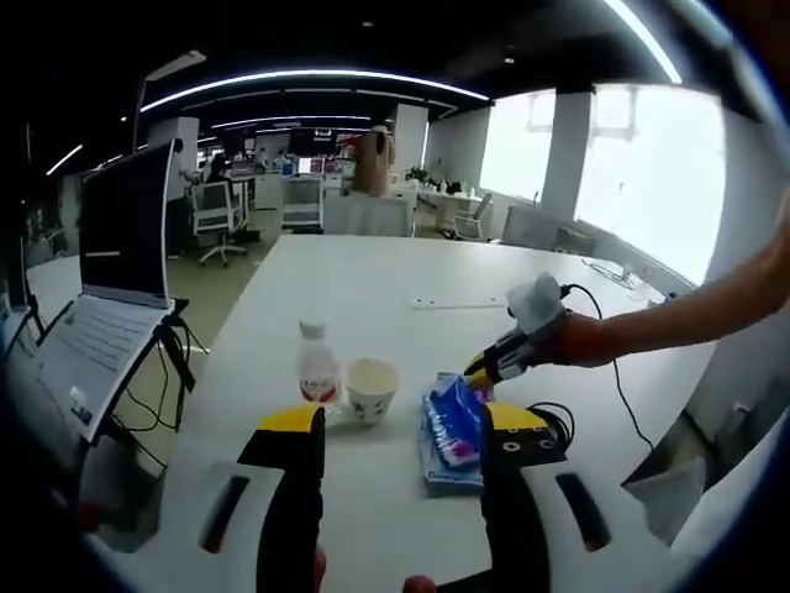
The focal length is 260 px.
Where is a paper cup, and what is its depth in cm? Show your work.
Position in the image: (372, 379)
Edge pixels: (347, 380), (390, 400)
Size in pixels = √((390 - 347)² + (400 - 380)²) = 47 px
Physical size ≈ 6.1 cm
Depth = focal length × physical size / size in pixels = 260 × 6.1 / 47 = 33.7 cm
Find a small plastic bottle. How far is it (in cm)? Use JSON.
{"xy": [316, 363], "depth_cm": 27.5}
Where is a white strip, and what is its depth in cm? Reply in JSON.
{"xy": [426, 83], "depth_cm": 357.0}
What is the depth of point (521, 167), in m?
3.506
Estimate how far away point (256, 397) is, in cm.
35.0
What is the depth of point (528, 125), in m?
3.133
